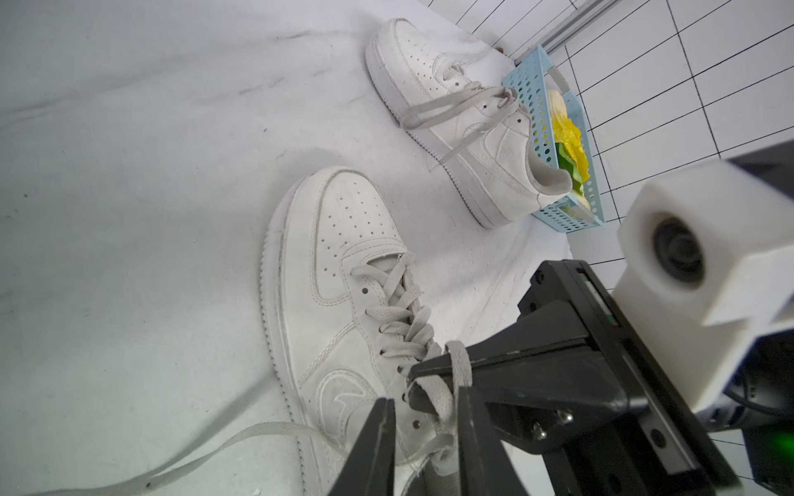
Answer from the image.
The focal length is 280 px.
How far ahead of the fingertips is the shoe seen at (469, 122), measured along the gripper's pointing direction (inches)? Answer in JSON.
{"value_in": 10.7}
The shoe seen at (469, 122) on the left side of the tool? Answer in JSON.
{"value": false}
